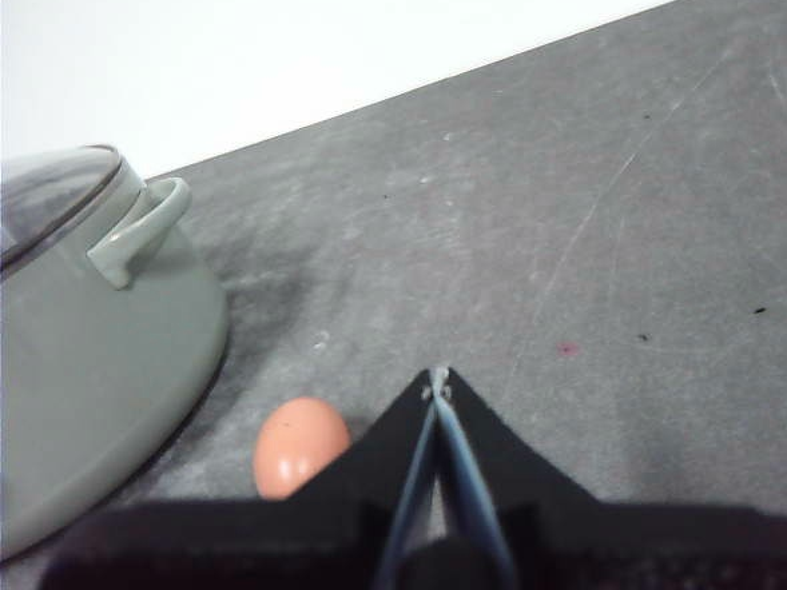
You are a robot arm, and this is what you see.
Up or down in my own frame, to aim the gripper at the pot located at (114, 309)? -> Down.
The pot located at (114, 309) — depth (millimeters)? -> About 301 mm.
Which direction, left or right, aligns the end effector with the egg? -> Left.
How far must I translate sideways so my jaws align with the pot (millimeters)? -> 160 mm left.
